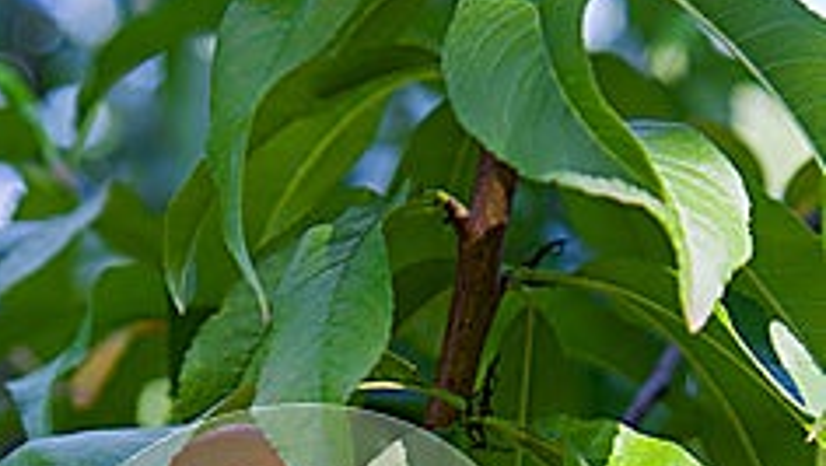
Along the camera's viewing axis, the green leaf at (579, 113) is 74.6 cm out.
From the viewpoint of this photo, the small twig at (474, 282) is 86.1 cm away.
